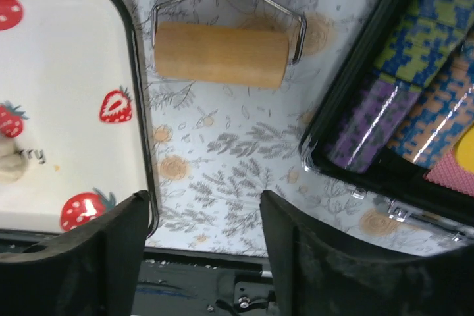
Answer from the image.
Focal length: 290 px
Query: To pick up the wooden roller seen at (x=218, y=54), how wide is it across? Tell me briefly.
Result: It measures about 3.8 centimeters.
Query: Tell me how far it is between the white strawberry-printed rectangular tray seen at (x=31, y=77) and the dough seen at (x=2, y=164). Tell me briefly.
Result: It's about 9.4 centimeters.
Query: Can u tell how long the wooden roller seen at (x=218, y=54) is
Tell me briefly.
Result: around 9.3 centimeters
